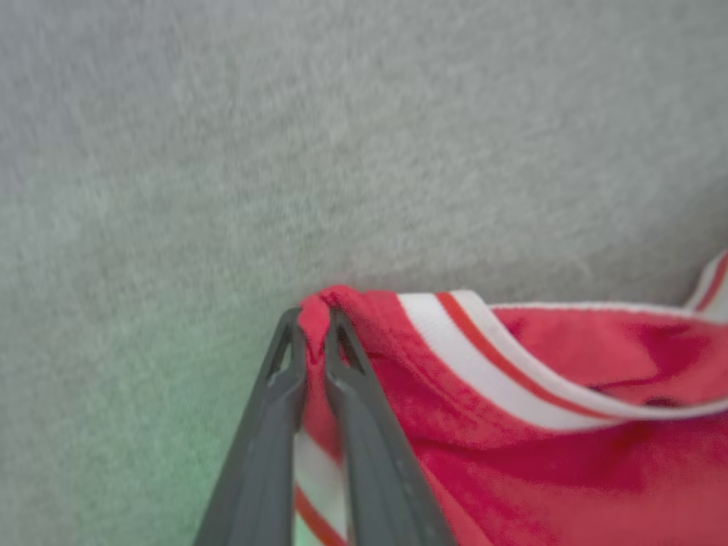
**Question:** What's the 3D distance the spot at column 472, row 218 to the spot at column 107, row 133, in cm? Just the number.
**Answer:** 10.6

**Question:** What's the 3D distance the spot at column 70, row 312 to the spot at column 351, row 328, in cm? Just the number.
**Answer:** 8.0

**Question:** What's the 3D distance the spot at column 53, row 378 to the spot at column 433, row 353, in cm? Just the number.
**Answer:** 10.6

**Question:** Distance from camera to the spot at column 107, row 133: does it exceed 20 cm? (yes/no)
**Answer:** No

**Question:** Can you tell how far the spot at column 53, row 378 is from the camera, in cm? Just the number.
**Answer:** 9.5

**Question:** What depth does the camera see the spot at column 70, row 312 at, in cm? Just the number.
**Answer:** 9.5

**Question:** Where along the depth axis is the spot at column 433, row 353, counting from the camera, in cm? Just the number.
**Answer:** 9.2

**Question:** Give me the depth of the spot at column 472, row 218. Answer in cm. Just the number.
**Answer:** 10.7

